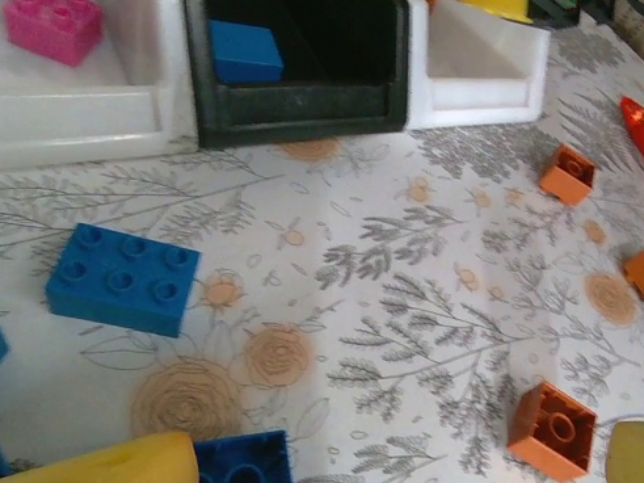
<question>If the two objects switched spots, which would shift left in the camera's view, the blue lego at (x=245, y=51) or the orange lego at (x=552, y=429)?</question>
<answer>the orange lego</answer>
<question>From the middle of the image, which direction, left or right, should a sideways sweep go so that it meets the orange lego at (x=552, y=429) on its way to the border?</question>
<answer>right</answer>
